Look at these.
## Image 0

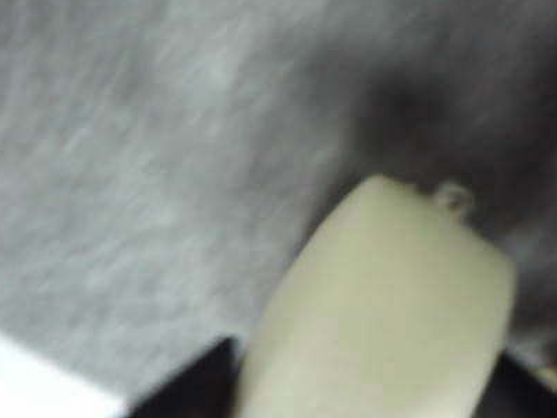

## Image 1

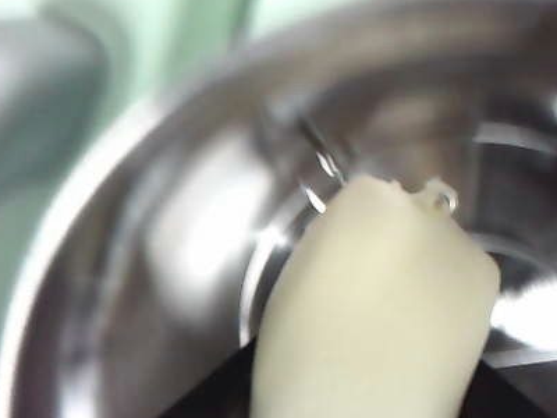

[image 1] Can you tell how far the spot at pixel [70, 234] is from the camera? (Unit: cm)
Depth: 11.0cm.
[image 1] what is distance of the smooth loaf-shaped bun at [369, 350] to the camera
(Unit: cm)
It's 8.0cm away.
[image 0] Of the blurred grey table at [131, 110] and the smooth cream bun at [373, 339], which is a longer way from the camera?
The blurred grey table.
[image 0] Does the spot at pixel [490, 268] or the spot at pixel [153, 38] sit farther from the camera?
The spot at pixel [153, 38] sits farther back.
